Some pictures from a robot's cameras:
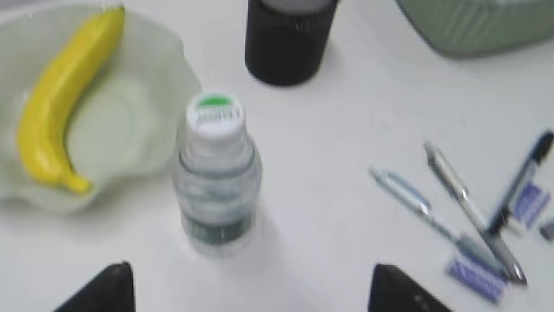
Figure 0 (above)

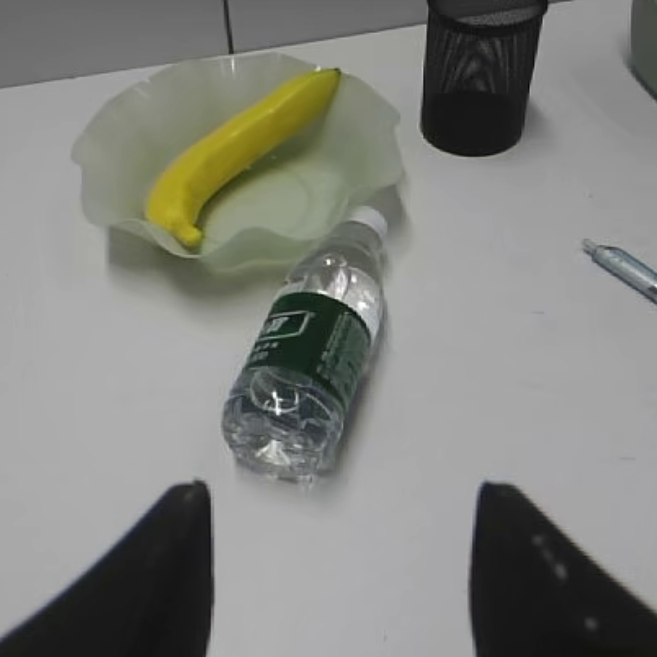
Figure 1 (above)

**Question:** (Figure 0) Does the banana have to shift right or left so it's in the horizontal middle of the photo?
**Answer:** right

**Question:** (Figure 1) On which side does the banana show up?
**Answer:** left

